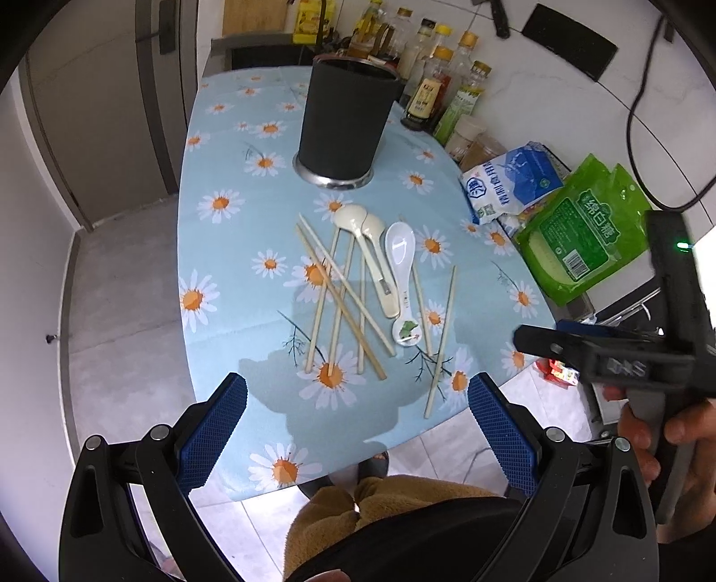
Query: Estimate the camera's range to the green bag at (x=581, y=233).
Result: 29.5 cm
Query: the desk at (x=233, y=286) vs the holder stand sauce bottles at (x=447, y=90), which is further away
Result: The holder stand sauce bottles
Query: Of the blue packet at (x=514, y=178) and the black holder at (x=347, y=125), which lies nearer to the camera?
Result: The black holder
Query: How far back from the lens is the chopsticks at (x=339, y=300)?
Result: 27.5 cm
